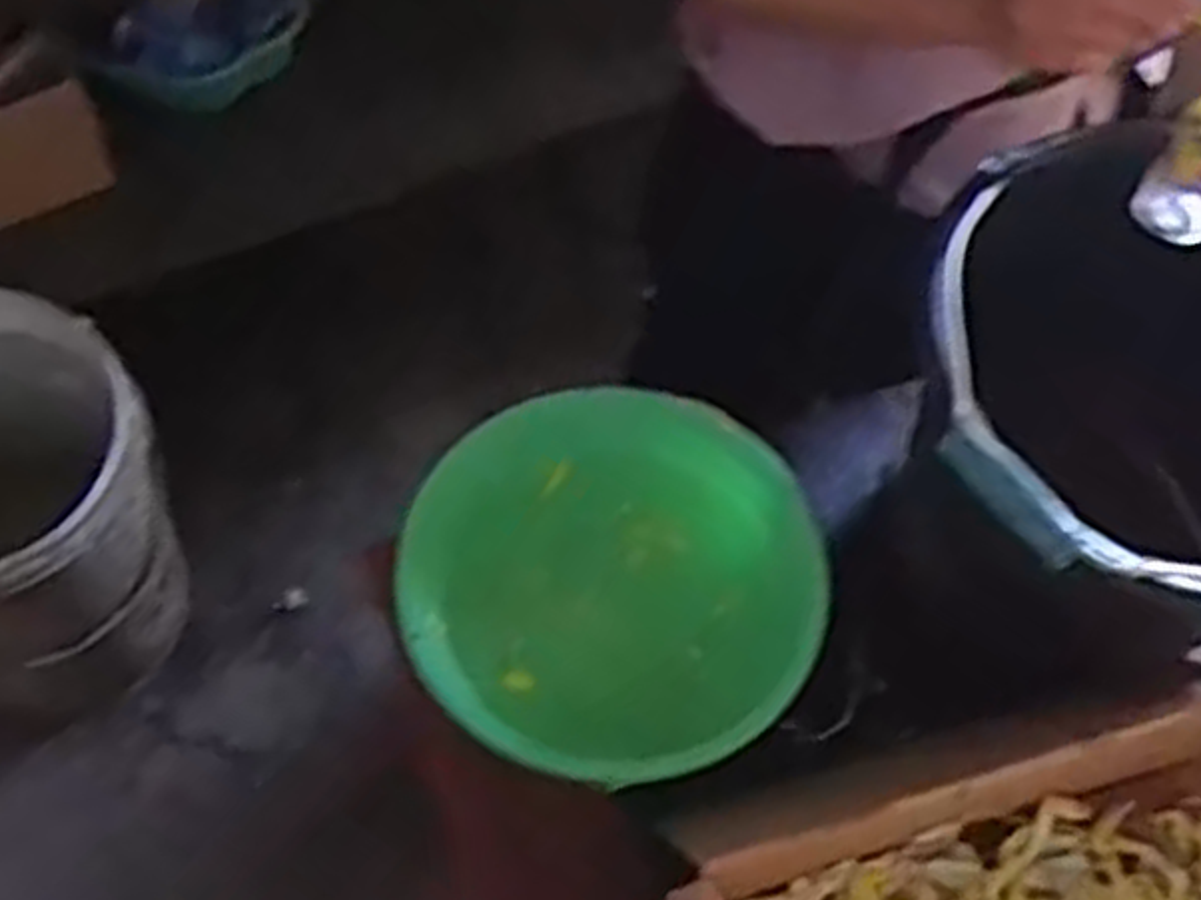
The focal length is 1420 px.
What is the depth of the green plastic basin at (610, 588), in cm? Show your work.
Opposite edges: (392, 588), (830, 588)
Real size: about 25.1 cm
Size in the image = 830 - 392 = 438 px
Distance = focal length * real size / size in the image = 1420 * 25.1 / 438 = 81.4 cm
